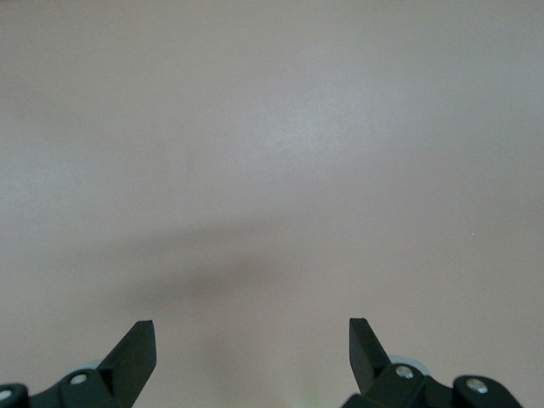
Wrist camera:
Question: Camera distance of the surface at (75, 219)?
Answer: I'd say 63.8 centimetres.

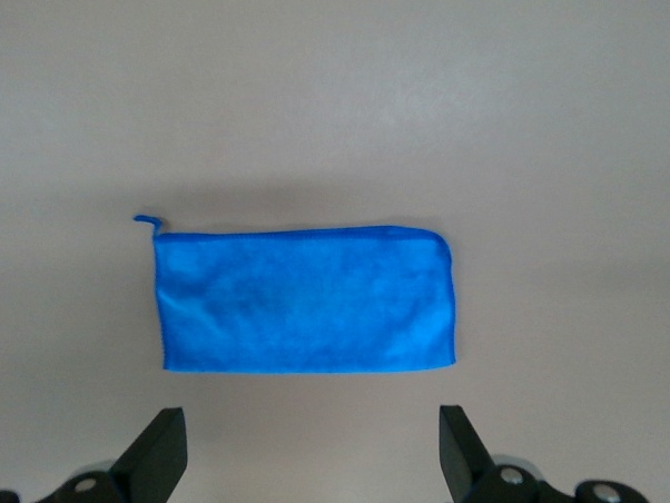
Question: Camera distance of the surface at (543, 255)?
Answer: I'd say 41.8 centimetres.

